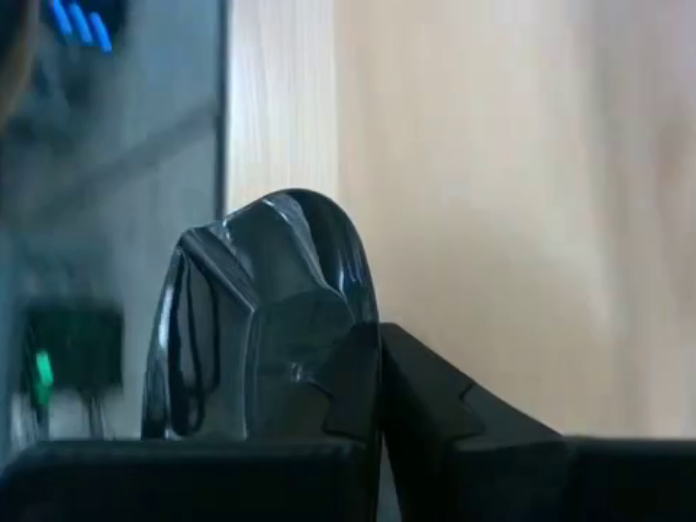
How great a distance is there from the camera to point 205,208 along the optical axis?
6.801ft

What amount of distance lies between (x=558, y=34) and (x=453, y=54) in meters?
0.040

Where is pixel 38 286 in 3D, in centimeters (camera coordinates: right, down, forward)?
(-151.7, 12.4, 224.3)

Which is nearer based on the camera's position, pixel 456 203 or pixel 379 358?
pixel 379 358

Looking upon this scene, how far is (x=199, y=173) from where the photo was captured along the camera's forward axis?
2.123m

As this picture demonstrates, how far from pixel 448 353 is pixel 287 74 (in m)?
0.167

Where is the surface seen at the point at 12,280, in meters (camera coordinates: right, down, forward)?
(-1.624, 0.095, 2.209)

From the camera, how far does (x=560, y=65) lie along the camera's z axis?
0.177 metres

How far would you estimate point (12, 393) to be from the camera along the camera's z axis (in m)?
1.941

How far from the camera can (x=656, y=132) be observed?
0.261 meters

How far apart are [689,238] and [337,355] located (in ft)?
0.794

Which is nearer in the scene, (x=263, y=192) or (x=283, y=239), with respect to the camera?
(x=283, y=239)

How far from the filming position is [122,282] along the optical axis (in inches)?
95.16

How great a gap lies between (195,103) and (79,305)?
112.8cm

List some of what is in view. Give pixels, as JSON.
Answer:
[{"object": "glossy black wavy-round dish", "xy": [248, 319]}]

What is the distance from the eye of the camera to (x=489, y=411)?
66 millimetres

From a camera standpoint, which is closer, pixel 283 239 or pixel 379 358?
pixel 379 358

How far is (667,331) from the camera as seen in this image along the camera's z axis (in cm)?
24.7
